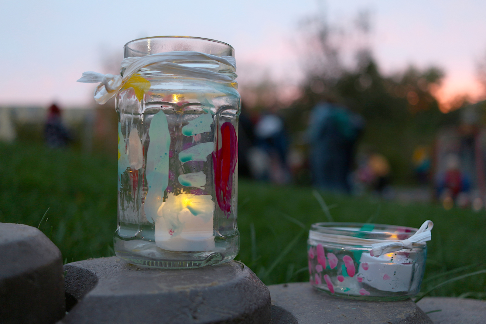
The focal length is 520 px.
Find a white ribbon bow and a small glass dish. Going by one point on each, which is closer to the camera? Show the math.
White ribbon bow: at (163, 67), depth ≈ 31.2 cm
Small glass dish: at (359, 266), depth ≈ 34.8 cm
Comparison: 31.2 < 34.8
Answer: white ribbon bow
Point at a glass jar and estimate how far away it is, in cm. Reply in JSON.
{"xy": [178, 158], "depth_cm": 31.5}
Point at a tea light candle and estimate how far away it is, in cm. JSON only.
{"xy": [186, 223], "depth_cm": 30.6}
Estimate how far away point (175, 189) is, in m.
0.31
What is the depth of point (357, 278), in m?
0.35
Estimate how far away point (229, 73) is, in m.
0.33
